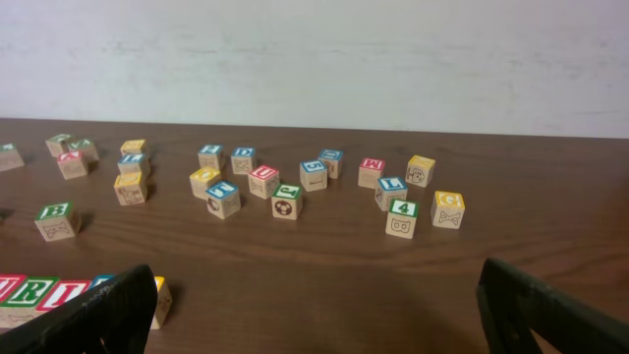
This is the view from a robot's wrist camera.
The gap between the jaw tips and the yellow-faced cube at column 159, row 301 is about 4.3 centimetres.
